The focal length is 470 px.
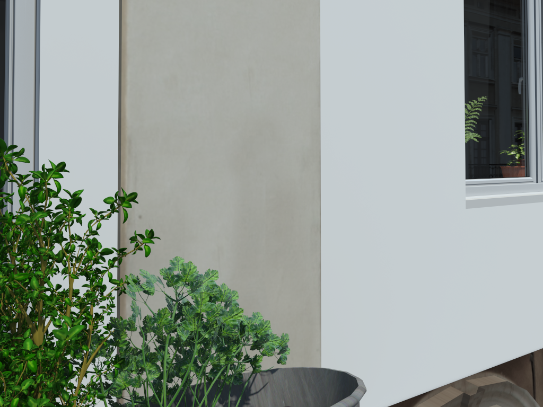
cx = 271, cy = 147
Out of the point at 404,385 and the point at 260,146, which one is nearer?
the point at 260,146

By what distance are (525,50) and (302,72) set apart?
1.68m

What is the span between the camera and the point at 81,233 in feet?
4.06

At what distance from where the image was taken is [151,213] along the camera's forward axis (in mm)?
1244

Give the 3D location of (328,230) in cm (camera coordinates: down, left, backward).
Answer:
(29, -20, -166)

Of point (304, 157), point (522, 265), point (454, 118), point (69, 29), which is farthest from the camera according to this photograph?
point (522, 265)

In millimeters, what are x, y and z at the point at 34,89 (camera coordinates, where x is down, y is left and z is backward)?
(-165, 672, -1323)

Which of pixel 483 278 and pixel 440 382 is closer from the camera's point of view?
pixel 440 382

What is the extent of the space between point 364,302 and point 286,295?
43 cm

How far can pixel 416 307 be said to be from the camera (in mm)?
1883

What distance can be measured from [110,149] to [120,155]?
0.28ft

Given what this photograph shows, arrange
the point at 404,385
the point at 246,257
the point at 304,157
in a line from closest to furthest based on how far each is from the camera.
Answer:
the point at 246,257 → the point at 304,157 → the point at 404,385

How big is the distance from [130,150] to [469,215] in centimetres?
153

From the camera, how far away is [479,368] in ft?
6.82

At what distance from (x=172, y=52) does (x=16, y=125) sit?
466mm

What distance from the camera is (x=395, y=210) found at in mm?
1833

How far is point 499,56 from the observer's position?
7.96 ft

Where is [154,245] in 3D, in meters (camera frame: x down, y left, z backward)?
(0.26, 0.31, -1.25)

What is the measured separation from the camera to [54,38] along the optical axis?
1.21 meters

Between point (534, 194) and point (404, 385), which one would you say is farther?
point (534, 194)

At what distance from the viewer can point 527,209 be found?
2298 millimetres

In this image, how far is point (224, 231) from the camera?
135cm

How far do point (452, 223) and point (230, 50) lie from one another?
1.26m
